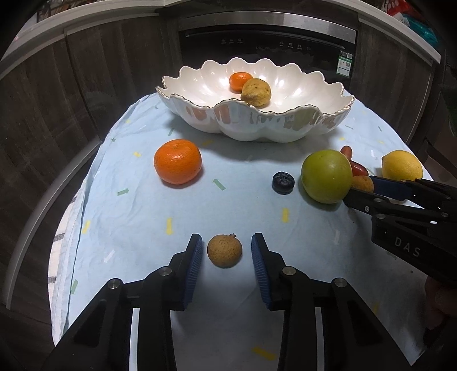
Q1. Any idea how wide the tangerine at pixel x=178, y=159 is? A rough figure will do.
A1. Roughly 4 centimeters.

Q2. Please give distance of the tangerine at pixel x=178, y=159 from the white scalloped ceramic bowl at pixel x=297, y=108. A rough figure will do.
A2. Roughly 11 centimeters.

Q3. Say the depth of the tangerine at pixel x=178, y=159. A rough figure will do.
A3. Roughly 15 centimeters.

